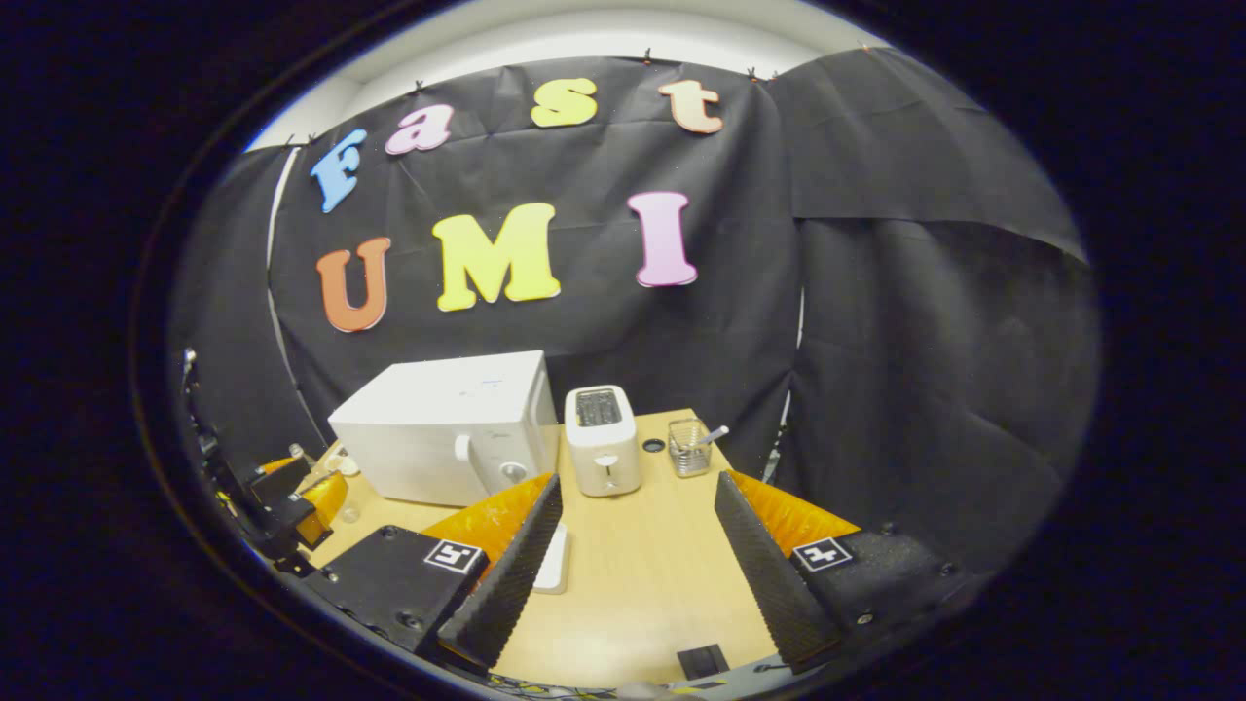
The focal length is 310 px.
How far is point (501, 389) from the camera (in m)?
0.523
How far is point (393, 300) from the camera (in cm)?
72.9
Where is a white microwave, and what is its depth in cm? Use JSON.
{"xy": [448, 426], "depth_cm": 43.2}
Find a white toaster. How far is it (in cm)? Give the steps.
Position in the image: (599, 417)
Opposite edges: (569, 446), (636, 435)
Size in pixels = √((636 - 569)² + (446 - 435)²) = 68 px
Actual size ≈ 12.2 cm
Depth = focal length · actual size / size in pixels = 310 · 12.2 / 68 = 55.6 cm
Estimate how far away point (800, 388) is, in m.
0.995
